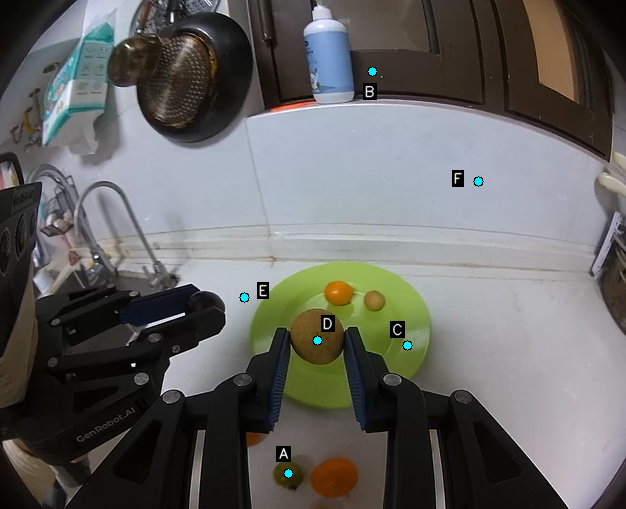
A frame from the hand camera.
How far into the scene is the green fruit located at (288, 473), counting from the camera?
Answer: about 14.9 cm
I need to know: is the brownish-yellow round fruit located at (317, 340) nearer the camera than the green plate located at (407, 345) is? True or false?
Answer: true
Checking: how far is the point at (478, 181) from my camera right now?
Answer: about 27.8 cm
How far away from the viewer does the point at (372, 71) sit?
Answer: about 26.7 cm
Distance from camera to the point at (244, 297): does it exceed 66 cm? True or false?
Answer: false
